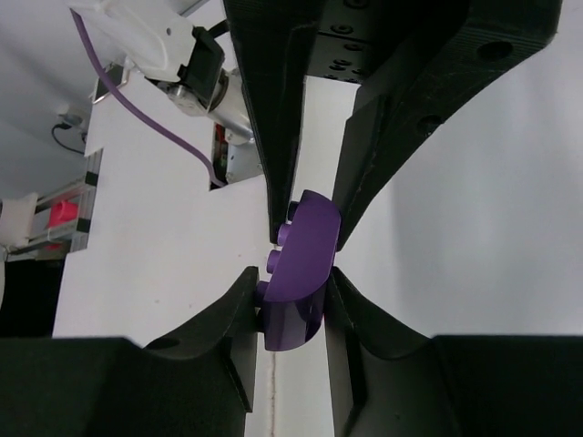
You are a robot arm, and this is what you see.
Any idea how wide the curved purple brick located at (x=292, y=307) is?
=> roughly 1.9 centimetres
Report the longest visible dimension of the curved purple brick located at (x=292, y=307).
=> roughly 6.7 centimetres
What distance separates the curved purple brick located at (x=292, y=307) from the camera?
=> roughly 11.9 centimetres
